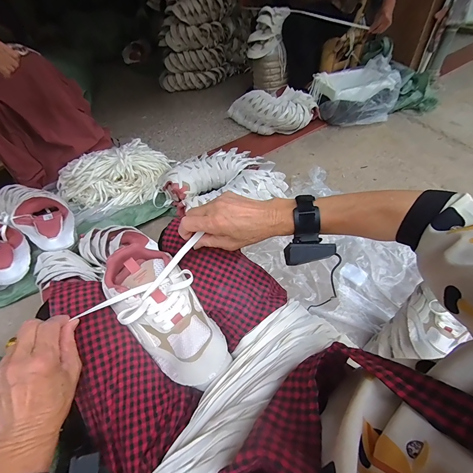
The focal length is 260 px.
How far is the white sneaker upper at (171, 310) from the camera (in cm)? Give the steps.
Edge pixels: (115, 250), (221, 372)
Actual size ≈ 23.6 cm
Size in pixels = √((221 − 115)² + (372 − 250)²) = 162 px
Distance = focal length × actual size ÷ size in pixels = 260 × 23.6 ÷ 162 = 37.9 cm
